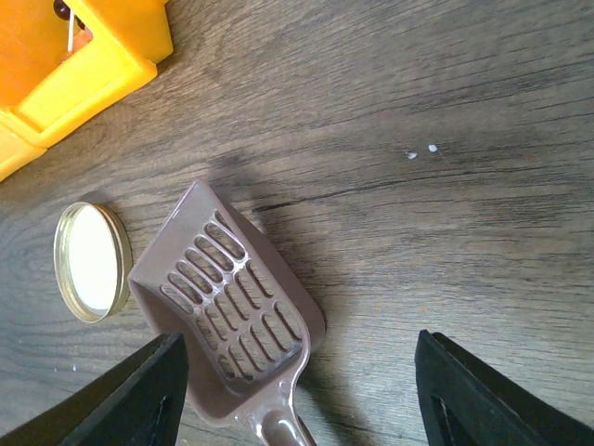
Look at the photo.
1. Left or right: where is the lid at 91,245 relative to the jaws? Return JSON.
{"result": "left"}
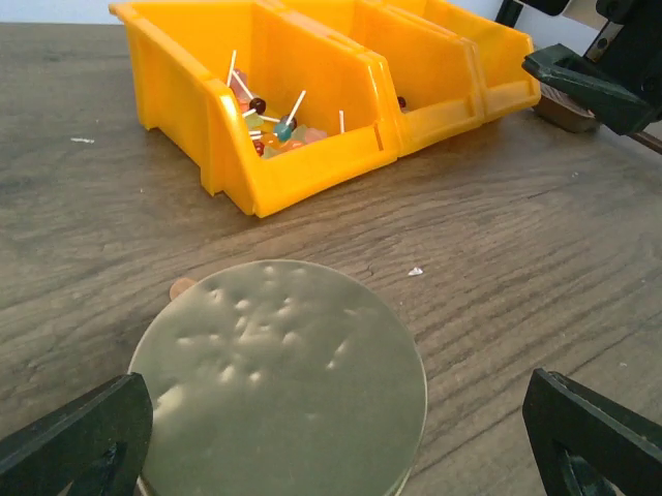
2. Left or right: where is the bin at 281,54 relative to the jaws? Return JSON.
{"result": "left"}
